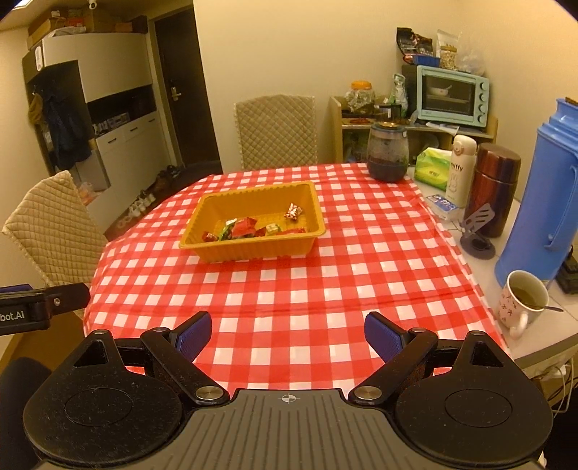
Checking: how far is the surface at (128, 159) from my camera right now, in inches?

91.8 in

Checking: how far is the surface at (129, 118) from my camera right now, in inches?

95.2 in

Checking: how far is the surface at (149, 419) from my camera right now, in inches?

1.7 in

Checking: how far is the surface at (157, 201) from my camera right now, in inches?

103.4 in

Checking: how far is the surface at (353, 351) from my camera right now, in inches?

13.7 in

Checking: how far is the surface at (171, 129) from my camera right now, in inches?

118.2 in

